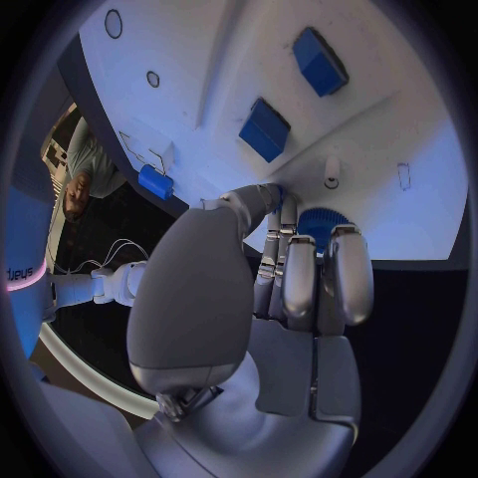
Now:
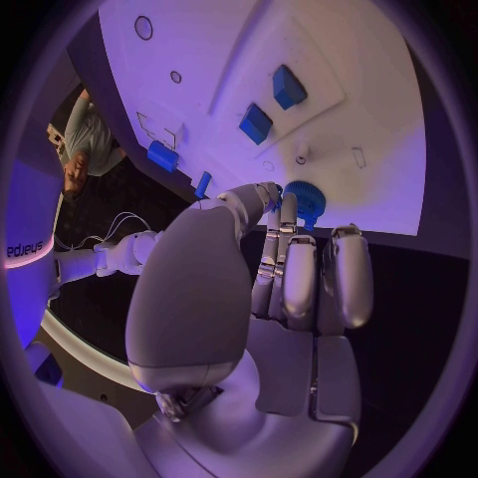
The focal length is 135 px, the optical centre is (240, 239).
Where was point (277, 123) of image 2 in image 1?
[296, 129]
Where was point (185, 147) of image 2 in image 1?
[178, 171]
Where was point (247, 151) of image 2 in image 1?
[252, 173]
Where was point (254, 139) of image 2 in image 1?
[263, 154]
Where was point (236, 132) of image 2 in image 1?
[236, 146]
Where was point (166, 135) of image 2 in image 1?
[153, 158]
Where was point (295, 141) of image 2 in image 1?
[320, 157]
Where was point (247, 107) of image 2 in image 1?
[251, 106]
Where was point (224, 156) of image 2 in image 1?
[223, 181]
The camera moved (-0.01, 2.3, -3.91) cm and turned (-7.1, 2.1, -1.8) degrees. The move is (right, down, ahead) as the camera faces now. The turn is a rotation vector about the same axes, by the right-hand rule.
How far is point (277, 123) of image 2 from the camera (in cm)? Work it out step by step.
Match in image 1: (296, 129)
Lens distortion: too large to triangulate
Estimated depth ≈ 9.4 cm
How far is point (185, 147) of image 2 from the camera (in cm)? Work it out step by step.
Match in image 1: (178, 171)
Lens distortion: too large to triangulate
Estimated depth ≈ 20.4 cm
